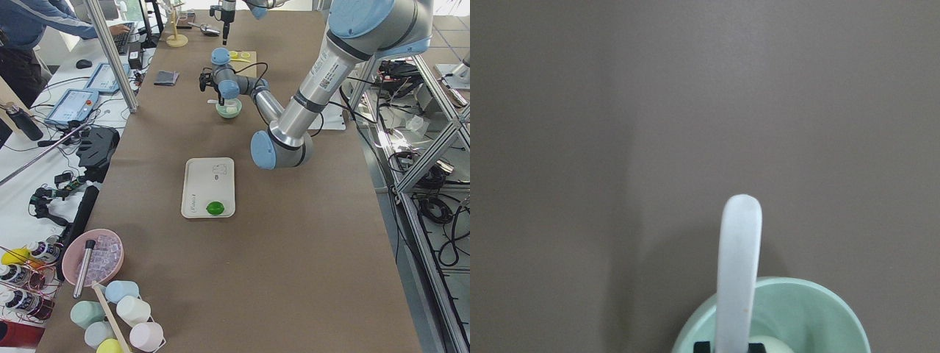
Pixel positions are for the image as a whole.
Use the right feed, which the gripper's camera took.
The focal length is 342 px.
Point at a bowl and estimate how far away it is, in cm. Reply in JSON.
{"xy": [811, 317], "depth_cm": 23.3}
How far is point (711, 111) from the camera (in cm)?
25.3
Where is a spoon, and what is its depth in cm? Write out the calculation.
Pixel: (737, 272)
Endpoints: (717, 272), (757, 275)
Size in the image = sqrt((757 - 717)**2 + (275 - 272)**2) = 40 px
Physical size ~ 1.4 cm
Distance from the camera = focal length * physical size / size in the image = 342 * 1.4 / 40 = 12.0 cm
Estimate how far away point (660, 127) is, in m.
0.242
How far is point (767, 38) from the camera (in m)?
0.268
